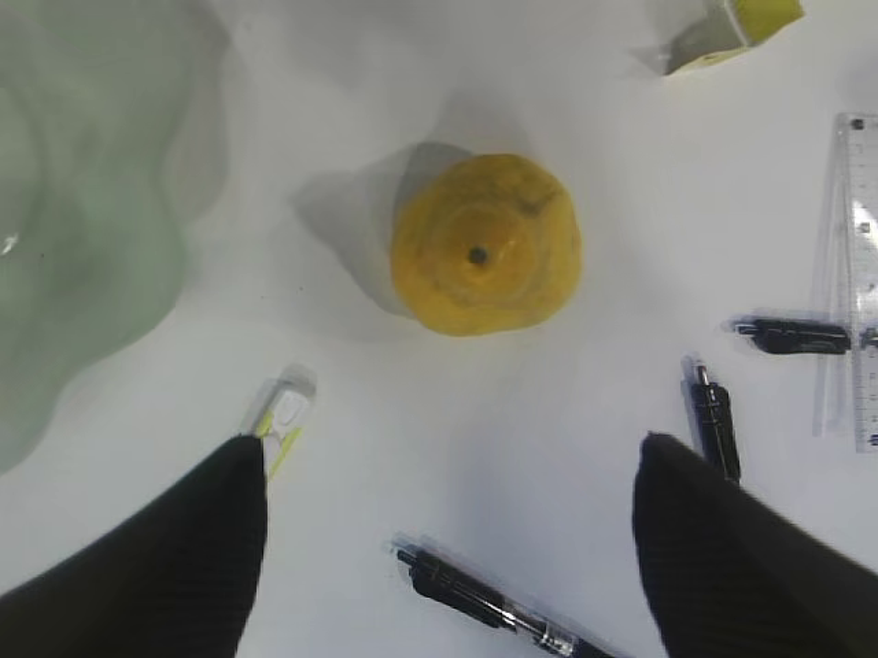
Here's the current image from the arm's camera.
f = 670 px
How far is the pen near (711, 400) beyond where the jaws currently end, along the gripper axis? Approx. 16.8 centimeters
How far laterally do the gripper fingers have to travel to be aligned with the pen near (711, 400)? Right 11.8 centimeters
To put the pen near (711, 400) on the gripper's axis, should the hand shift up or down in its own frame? Down
